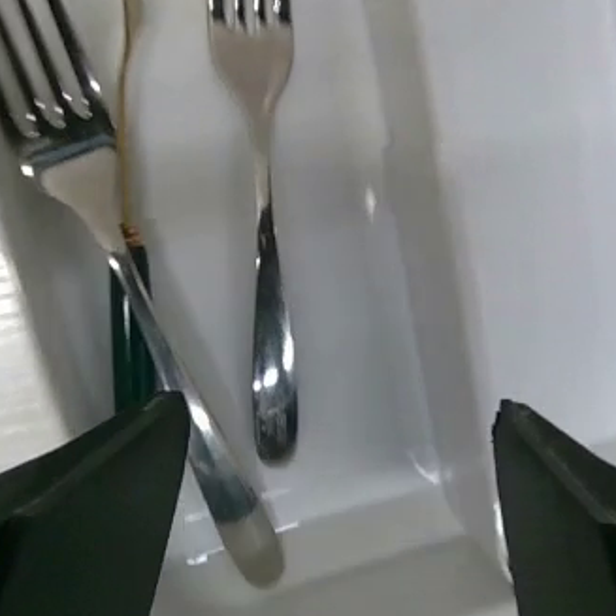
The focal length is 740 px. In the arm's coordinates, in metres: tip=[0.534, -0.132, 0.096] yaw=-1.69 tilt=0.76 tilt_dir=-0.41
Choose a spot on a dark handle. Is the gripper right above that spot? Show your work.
Dark handle: at (132, 360)
Spot straight below the gripper: (280, 347)
Error right in the picture ≈ -0.042 m
Error up in the picture ≈ -0.001 m
Picture right, in the arm's axes = (cos(yaw), sin(yaw)) = (cos(-1.69), sin(-1.69)) = (-0.119, -0.993)
Picture up, in the arm's axes = (-sin(yaw), cos(yaw)) = (0.993, -0.119)
Move = error right × picture right + error up × picture up = -0.042 × (-0.119, -0.993) + (-0.001) × (0.993, -0.119) = (0.004, 0.042) m
Target = tip + move = (0.534, -0.132) + (0.004, 0.042) = (0.538, -0.090) m
Length of the move = √(0.004² + 0.042²) = 0.042 m
Lined up (within 0.02 m)? 0.042 ≥ 0.02, so no
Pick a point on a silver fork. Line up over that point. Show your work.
Silver fork: at (249, 36)
Spot straight below the gripper: (280, 347)
Error right in the picture ≈ -0.008 m
Error up in the picture ≈ 0.088 m
Picture right, in the arm's axes = (cos(yaw), sin(yaw)) = (cos(-1.69), sin(-1.69)) = (-0.119, -0.993)
Picture up, in the arm's axes = (-sin(yaw), cos(yaw)) = (0.993, -0.119)
Move = error right × picture right + error up × picture up = -0.008 × (-0.119, -0.993) + 0.088 × (0.993, -0.119) = (0.088, -0.003) m
Target = tip + move = (0.534, -0.132) + (0.088, -0.003) = (0.622, -0.135) m
Length of the move = √(0.088² + (-0.003)²) = 0.088 m
Lined up to begin with (within 0.02 m)? 0.088 ≥ 0.02, so no
